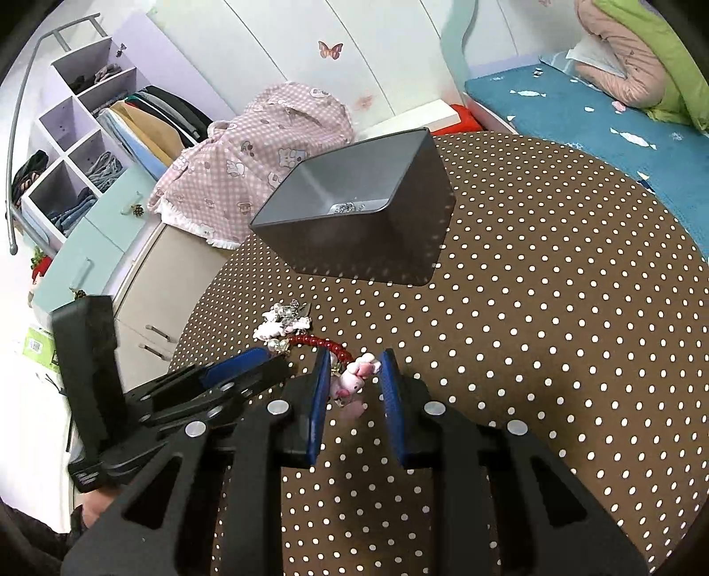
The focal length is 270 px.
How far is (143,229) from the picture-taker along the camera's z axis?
835 millimetres

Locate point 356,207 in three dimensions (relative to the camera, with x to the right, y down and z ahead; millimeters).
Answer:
(3, -83, 273)

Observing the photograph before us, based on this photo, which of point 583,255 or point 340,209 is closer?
point 583,255

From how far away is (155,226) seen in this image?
2.915 feet

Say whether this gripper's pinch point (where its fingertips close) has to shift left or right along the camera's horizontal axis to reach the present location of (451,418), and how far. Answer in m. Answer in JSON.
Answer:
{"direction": "right", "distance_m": 0.029}

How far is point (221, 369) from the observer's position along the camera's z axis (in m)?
0.188

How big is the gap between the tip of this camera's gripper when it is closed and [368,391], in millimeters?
39

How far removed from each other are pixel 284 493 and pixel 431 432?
13.3 centimetres

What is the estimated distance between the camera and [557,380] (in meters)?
0.103

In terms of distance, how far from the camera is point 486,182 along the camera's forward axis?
203 millimetres

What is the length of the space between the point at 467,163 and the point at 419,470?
255 mm

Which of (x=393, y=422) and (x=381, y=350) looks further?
(x=381, y=350)

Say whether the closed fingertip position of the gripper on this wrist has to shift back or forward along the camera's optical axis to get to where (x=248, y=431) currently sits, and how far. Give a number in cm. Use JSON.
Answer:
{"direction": "back", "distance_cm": 6.2}

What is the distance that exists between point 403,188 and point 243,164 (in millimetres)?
745

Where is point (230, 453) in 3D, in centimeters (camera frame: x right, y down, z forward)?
(-3.7, 4.9, 6.4)

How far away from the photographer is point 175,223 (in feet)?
2.850

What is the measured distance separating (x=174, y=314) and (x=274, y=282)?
0.791 meters

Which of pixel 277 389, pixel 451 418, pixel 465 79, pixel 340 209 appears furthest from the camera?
pixel 465 79

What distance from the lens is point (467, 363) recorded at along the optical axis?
136 mm

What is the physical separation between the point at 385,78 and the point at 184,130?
1.025m

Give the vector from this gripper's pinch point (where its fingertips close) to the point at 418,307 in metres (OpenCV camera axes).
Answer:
(0.040, -0.024, 0.044)

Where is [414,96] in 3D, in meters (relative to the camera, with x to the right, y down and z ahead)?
(0.315, -0.995, 1.137)

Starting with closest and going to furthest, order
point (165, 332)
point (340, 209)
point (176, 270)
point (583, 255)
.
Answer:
point (583, 255), point (340, 209), point (165, 332), point (176, 270)

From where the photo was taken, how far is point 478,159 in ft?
0.736

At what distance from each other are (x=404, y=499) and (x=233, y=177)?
2.884 feet

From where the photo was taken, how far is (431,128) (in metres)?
1.008

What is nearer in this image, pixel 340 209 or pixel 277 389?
pixel 277 389
